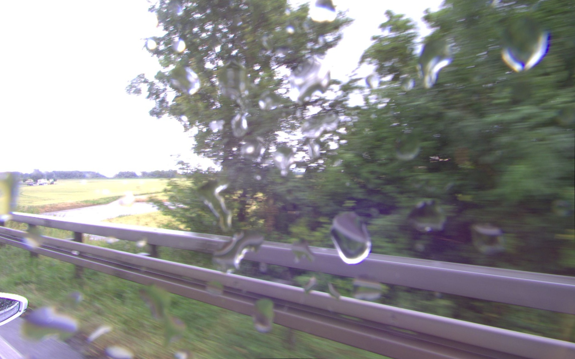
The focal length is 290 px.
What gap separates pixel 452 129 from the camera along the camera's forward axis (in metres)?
3.87

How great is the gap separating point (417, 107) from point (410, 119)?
1.32 feet

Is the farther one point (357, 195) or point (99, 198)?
point (99, 198)

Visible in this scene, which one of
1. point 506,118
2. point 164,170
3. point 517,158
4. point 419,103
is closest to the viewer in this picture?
point 506,118

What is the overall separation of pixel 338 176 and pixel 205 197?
237 centimetres

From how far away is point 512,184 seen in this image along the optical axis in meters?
3.27

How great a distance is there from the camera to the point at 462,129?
382 cm

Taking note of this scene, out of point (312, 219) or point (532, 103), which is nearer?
point (532, 103)

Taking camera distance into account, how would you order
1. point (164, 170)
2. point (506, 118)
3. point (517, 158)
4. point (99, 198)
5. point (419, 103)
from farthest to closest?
1. point (99, 198)
2. point (164, 170)
3. point (419, 103)
4. point (517, 158)
5. point (506, 118)

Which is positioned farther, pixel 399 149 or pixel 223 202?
pixel 223 202

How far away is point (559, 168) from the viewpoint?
286cm

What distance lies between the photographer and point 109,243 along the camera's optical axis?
748 centimetres

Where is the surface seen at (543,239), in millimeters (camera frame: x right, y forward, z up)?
(2978, 3426, -611)

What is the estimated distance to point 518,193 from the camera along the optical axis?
317cm

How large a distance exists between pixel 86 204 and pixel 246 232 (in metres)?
73.3

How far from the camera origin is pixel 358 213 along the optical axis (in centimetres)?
585

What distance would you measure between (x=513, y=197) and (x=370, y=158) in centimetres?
268

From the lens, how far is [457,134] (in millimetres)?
3900

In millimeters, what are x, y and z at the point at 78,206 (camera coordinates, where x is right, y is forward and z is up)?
(-44111, 61919, -4388)

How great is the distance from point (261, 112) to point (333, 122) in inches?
93.9

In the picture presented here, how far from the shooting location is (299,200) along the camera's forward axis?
4.77 metres

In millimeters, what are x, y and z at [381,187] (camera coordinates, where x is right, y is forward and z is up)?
(1531, 4799, -37)

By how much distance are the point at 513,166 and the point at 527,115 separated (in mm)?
559
